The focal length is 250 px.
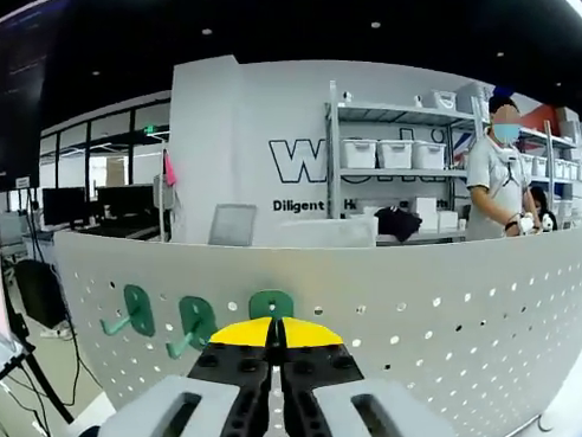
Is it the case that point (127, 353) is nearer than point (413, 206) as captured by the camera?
Yes

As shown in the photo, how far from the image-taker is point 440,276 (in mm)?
131

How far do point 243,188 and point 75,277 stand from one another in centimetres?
249.8

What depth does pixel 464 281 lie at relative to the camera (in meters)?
0.130

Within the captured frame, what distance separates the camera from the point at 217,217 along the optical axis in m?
2.090

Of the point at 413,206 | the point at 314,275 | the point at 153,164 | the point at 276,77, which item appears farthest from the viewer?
the point at 153,164

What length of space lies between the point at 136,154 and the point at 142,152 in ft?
0.385

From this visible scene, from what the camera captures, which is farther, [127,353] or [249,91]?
[249,91]

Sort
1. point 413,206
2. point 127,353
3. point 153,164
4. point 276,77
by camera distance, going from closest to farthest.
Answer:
1. point 127,353
2. point 413,206
3. point 276,77
4. point 153,164

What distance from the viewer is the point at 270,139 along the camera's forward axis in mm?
2551

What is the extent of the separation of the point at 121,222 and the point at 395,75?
11.977ft

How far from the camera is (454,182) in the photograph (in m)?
2.524

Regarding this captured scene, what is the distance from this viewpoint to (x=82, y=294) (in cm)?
16.0

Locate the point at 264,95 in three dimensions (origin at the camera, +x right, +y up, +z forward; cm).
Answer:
(-27.7, 134.3, 249.0)

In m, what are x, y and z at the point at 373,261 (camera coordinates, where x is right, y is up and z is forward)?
(0.046, -0.024, 0.133)

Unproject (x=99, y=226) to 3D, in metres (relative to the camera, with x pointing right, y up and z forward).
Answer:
(-2.026, -0.129, 2.102)

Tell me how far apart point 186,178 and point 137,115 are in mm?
1677

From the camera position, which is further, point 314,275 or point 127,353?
point 127,353

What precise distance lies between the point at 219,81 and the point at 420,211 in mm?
2508

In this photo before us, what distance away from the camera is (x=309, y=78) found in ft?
8.055

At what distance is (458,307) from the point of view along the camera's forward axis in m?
0.133

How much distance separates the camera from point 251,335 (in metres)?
0.090

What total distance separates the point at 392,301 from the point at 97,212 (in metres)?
3.299
